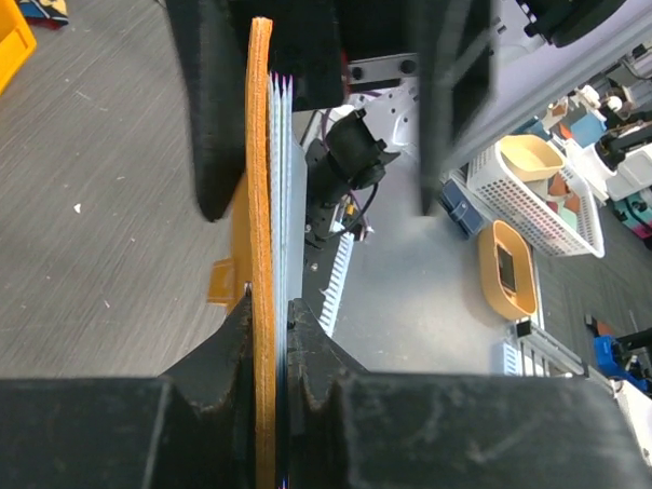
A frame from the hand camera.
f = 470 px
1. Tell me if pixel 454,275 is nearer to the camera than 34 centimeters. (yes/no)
No
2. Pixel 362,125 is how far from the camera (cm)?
58
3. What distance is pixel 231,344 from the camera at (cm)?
10
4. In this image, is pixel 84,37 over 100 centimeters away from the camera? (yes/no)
No
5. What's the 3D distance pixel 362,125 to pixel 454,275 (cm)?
36
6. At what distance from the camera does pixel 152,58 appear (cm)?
61
